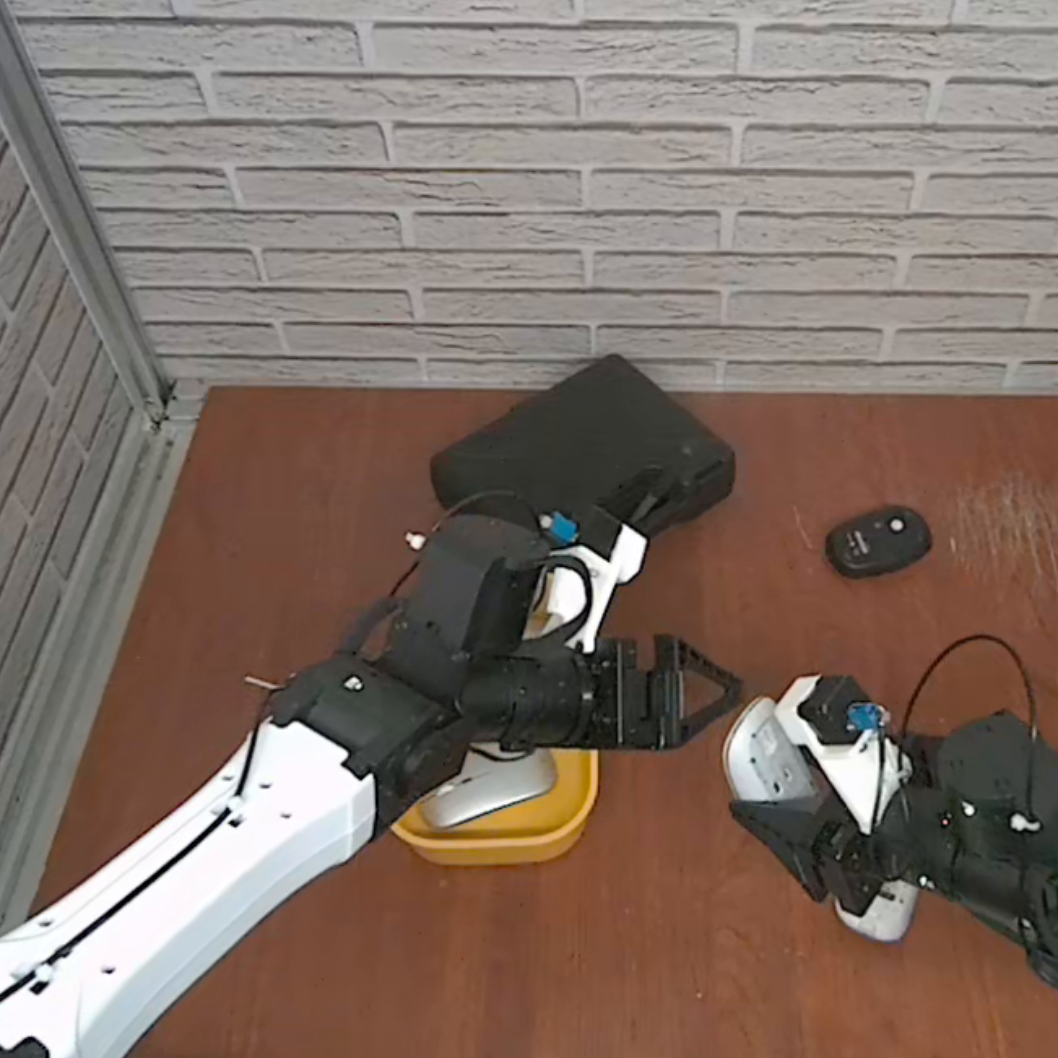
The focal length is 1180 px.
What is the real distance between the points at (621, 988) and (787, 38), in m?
0.756
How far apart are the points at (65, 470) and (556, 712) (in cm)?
68.4
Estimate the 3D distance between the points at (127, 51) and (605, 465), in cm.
53.1
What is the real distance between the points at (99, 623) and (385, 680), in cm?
60.3
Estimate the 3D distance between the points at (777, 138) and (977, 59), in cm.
17.8
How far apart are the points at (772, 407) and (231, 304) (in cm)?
56.0
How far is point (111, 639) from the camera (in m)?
1.051
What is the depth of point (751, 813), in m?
0.747
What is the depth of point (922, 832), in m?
0.677
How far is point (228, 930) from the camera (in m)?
0.479
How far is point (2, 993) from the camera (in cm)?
42.7
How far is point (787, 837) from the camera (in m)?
0.696
